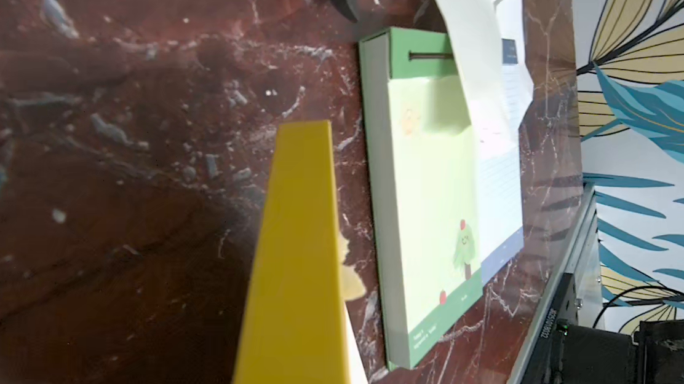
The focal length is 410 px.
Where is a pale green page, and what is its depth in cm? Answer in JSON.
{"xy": [428, 107], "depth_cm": 19.8}
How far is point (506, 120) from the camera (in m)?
0.281
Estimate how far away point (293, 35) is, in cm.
15.3
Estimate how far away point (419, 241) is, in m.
0.195
